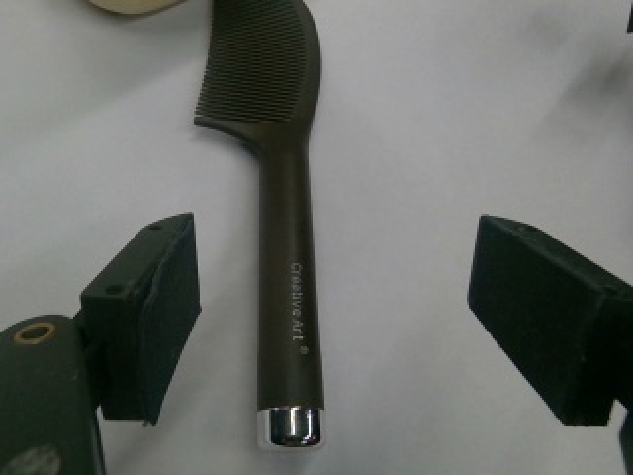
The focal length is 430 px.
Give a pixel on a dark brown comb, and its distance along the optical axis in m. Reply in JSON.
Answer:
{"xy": [287, 226], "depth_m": 0.146}

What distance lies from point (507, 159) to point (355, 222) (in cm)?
10.4

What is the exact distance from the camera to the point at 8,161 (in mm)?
137

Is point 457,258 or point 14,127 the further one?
point 457,258

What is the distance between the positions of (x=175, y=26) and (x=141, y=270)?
15.7cm

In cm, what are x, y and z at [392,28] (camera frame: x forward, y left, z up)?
(24.5, -4.3, 11.8)

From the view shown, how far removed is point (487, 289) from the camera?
10.1 centimetres

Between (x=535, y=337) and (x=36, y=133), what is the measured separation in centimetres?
16.2

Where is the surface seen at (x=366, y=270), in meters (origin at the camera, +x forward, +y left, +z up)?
(0.168, -0.019, -0.013)

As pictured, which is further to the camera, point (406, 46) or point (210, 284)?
point (406, 46)

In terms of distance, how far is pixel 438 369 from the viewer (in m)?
0.159

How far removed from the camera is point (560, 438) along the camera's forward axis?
164 mm

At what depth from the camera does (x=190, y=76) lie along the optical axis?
0.589 feet

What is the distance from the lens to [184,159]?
0.528 ft

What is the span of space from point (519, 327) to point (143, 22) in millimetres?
187

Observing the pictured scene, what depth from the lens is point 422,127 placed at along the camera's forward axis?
0.216 metres

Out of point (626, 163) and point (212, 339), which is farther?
point (626, 163)

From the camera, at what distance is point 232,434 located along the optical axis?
0.126 m
